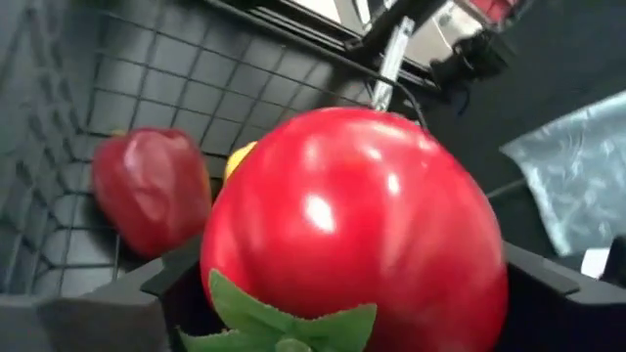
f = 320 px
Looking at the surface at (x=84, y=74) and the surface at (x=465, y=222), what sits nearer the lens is the surface at (x=465, y=222).
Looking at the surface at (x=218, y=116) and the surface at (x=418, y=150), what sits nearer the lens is the surface at (x=418, y=150).
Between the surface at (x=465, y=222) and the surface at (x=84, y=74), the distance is 308 mm.
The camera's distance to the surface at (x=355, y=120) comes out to 70 mm.
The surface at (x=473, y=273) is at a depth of 60 mm.
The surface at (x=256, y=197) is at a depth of 64 mm.
